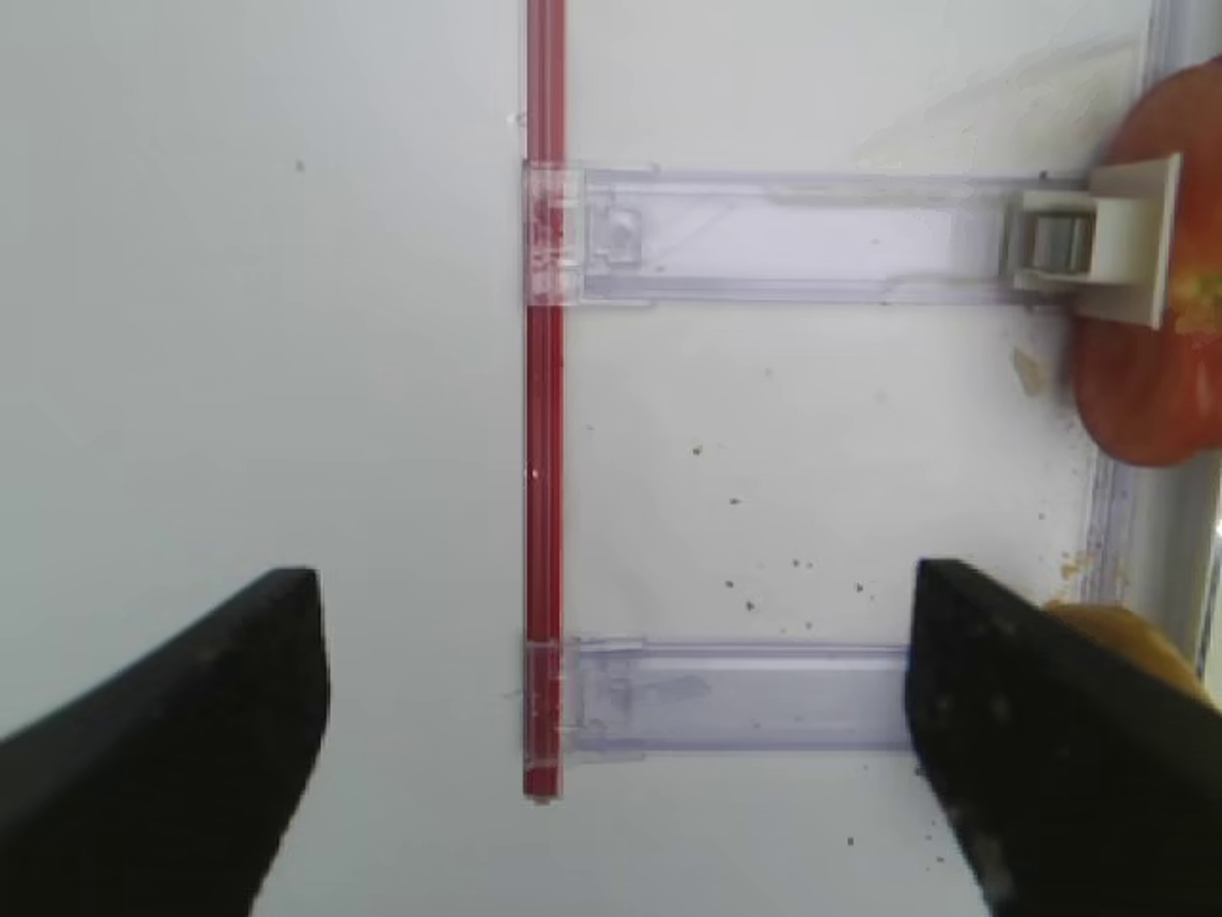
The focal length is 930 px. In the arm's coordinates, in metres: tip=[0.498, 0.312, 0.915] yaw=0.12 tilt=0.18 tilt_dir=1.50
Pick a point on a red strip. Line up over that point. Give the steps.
Red strip: pixel (547, 383)
Where the gripper would land: (594, 407)
Gap right in the picture ≈ -0.013 m
Gap up in the picture ≈ 0.008 m
Picture right, in the arm's axes = (cos(yaw), sin(yaw)) = (cos(0.12), sin(0.12)) = (0.993, 0.120)
Picture up, in the arm's axes = (-sin(yaw), cos(yaw)) = (-0.120, 0.993)
Move = gap right × picture right + gap up × picture up = -0.013 × (0.993, 0.120) + 0.008 × (-0.120, 0.993) = (-0.014, 0.006) m
Target = tip + move = (0.498, 0.312) + (-0.014, 0.006) = (0.484, 0.318) m
Distance to move = √((-0.014)² + 0.006²) = 0.015 m
Already lined up (within 0.02 m)? 0.015 < 0.02, so yes
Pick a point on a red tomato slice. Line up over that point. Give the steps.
Red tomato slice: pixel (1156, 362)
Where the gripper would land: (594, 407)
Gap right in the picture ≈ 0.130 m
Gap up in the picture ≈ 0.019 m
Picture right, in the arm's axes = (cos(yaw), sin(yaw)) = (cos(0.12), sin(0.12)) = (0.993, 0.120)
Picture up, in the arm's axes = (-sin(yaw), cos(yaw)) = (-0.120, 0.993)
Move = gap right × picture right + gap up × picture up = 0.130 × (0.993, 0.120) + 0.019 × (-0.120, 0.993) = (0.127, 0.034) m
Target = tip + move = (0.498, 0.312) + (0.127, 0.034) = (0.625, 0.346) m
Distance to move = √(0.127² + 0.034²) = 0.131 m
Already lined up (within 0.02 m)? 0.131 ≥ 0.02, so no
